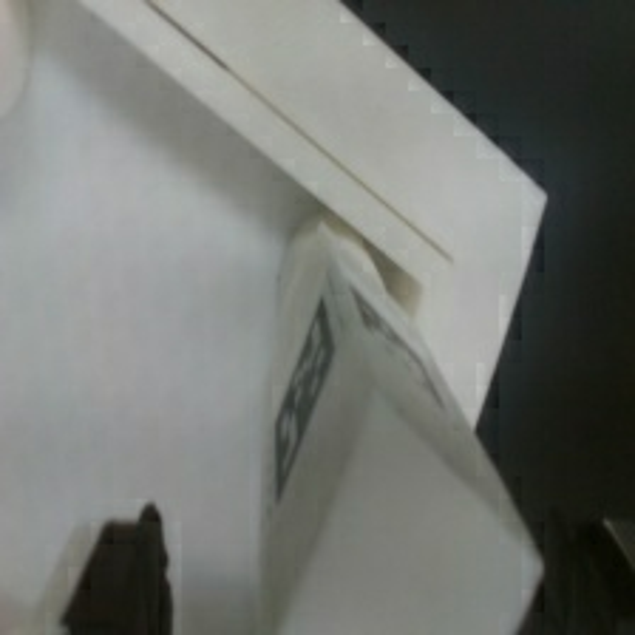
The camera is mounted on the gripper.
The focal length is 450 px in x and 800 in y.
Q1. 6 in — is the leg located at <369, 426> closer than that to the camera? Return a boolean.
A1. True

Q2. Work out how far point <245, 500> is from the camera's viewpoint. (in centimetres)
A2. Around 16.0 cm.

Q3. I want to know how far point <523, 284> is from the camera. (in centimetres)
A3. Around 15.7 cm.

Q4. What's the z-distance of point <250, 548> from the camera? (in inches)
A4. Around 6.4 in.

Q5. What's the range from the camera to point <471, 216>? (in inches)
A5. Around 4.9 in.

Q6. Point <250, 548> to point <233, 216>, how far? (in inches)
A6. Around 2.7 in.

